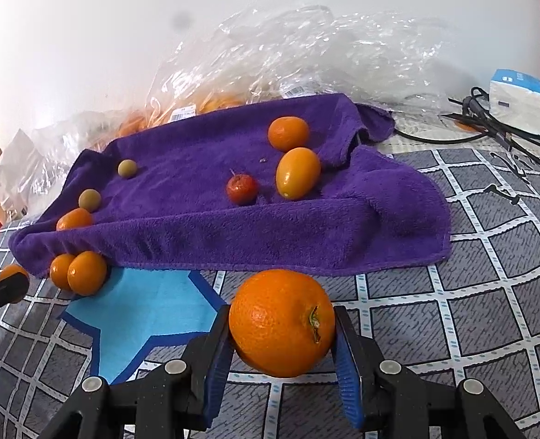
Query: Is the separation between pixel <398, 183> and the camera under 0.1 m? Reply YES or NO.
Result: NO
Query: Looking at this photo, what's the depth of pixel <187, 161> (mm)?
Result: Approximately 306 mm.
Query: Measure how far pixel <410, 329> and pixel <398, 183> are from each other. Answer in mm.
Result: They're about 77 mm apart.
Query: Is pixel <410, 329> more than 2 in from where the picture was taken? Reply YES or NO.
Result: YES
